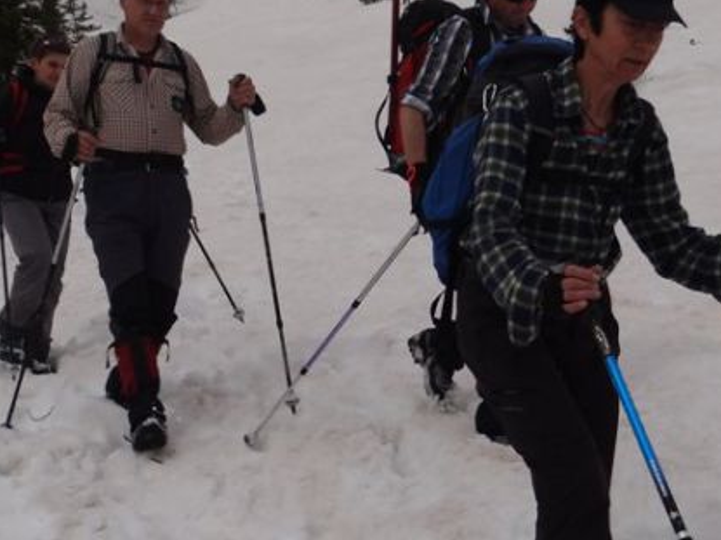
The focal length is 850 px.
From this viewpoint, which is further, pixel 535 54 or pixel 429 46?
pixel 429 46

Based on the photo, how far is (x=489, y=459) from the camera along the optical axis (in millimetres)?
4431

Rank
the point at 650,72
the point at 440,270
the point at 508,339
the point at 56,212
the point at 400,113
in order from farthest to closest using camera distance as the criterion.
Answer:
the point at 650,72 → the point at 56,212 → the point at 400,113 → the point at 440,270 → the point at 508,339

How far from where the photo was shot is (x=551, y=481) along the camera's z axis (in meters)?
2.46

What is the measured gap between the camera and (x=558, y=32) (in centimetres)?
1790

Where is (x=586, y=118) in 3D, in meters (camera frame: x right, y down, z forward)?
(0.69, -0.46, 2.57)

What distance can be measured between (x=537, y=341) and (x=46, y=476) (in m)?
2.93

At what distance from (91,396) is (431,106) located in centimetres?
290

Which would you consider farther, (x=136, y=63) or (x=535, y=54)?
(x=136, y=63)

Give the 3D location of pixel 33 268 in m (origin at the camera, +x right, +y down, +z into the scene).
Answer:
(-2.29, -0.01, 6.08)

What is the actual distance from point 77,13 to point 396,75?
41.0 meters

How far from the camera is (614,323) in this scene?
3.05 m

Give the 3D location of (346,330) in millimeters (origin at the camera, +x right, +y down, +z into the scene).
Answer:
(-100, 455, 6427)

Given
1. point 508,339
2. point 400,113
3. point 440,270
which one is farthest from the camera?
point 400,113

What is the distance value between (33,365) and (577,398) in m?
4.43

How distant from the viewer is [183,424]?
5125 millimetres

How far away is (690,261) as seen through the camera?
2.80 m

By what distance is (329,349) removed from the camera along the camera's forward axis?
6062 millimetres

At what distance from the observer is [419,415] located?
502 cm

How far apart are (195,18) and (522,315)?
27491mm

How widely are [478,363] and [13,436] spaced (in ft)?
10.8

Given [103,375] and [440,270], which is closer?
[440,270]

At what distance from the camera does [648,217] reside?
9.26 feet
